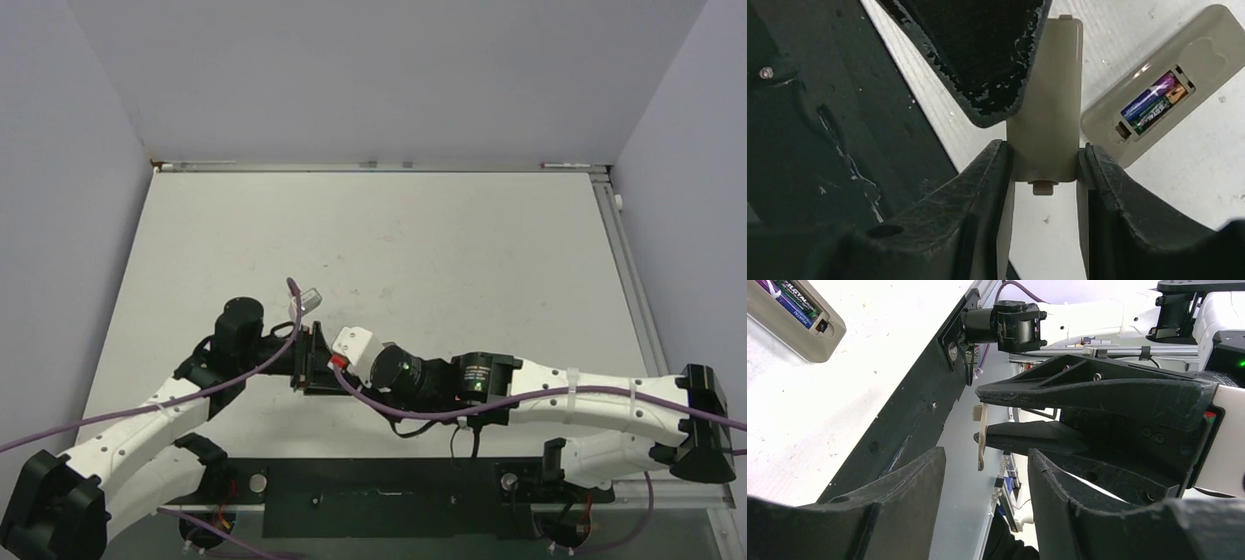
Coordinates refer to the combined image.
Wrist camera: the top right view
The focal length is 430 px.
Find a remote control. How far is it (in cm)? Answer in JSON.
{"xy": [1171, 86], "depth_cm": 29.1}
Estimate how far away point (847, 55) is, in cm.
28.9
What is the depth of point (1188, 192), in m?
0.319
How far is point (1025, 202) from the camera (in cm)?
30.8
